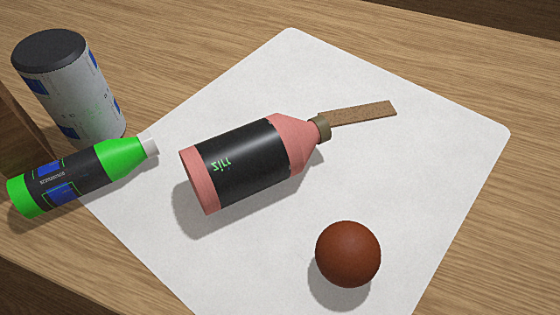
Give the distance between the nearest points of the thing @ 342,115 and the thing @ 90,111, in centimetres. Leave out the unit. 23.5
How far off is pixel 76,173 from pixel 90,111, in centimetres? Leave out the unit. 6.7
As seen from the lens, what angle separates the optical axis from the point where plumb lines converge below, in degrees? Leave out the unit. 37
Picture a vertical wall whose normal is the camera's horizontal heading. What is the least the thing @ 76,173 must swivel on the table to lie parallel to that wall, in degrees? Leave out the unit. 32
